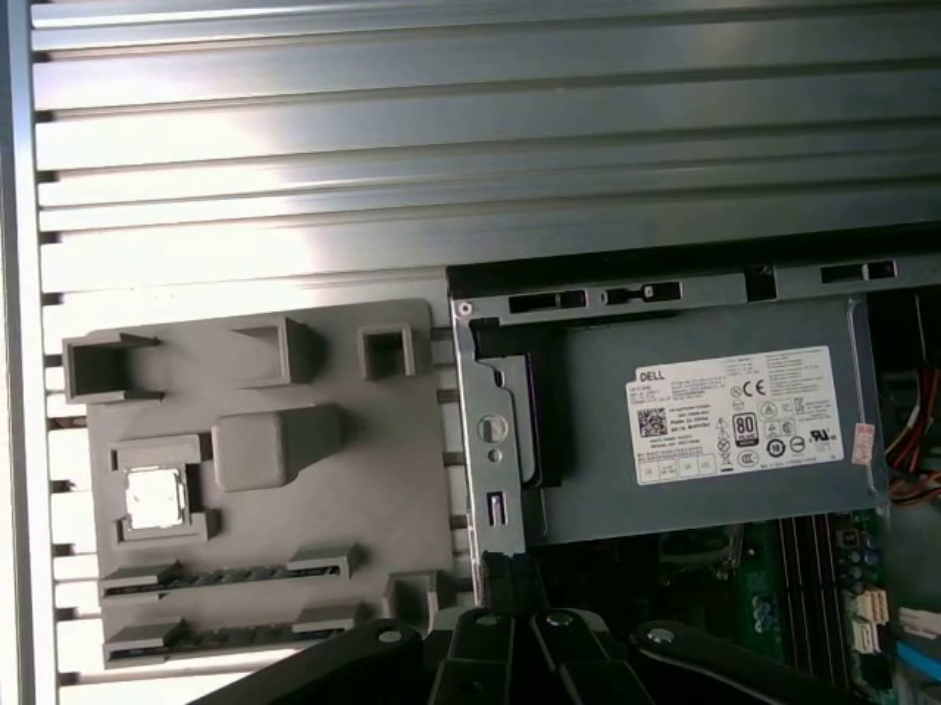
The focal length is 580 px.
**Question:** Not the length, the width: how wide is the grey parts tray at <269, 481>?
**Answer:** 9 in

**Question:** How far back from the lens is the grey holder block at <262, 448>?
**Answer:** 9 in

**Question:** The grey parts tray at <269, 481> is how far from the camera?
**Answer:** 9 in

